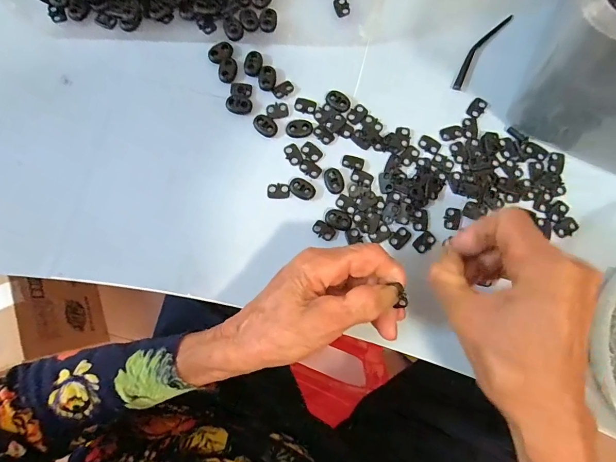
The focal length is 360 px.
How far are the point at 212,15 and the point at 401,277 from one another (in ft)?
0.879

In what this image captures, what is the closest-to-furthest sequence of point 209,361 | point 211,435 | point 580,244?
1. point 209,361
2. point 580,244
3. point 211,435

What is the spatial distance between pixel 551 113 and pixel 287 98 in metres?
0.219

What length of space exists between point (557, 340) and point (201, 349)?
0.206m

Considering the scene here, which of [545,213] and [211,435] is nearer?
[545,213]

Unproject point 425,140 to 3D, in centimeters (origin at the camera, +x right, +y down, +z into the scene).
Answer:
(9.9, -7.6, 30.6)

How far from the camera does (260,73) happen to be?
313mm

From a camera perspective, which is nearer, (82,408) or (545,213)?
(82,408)

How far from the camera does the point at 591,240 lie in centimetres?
28.1

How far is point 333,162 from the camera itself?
30.3 centimetres

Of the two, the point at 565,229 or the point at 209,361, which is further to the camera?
the point at 565,229

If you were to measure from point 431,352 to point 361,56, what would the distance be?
0.251 m

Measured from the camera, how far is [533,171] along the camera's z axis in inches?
11.70

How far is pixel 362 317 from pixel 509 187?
0.574 feet

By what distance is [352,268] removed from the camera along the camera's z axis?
0.776 ft

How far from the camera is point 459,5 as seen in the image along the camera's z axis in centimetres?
32.0

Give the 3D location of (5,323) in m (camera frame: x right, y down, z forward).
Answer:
(-0.585, 0.178, 0.704)

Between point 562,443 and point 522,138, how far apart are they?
0.732 feet

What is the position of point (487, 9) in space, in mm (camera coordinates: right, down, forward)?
(158, -194, 319)

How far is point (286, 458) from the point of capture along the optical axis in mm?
336

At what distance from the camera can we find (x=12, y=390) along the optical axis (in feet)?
0.848

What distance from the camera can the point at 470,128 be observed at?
0.305m

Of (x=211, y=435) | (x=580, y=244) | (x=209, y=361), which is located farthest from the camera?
(x=211, y=435)
